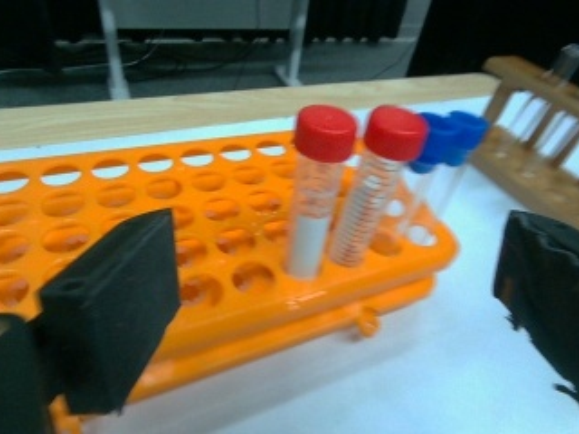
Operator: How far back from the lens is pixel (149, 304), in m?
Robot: That's 0.081 m.
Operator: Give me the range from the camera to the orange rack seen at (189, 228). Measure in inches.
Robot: Somewhere near 7.1 in.
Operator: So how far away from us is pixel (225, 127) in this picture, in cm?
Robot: It's 33.9 cm away.
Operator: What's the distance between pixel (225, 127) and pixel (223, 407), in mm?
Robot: Somewhere around 234 mm.
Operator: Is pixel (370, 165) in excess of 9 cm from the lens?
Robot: yes
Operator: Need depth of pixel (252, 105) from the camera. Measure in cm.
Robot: Maybe 41.6 cm.
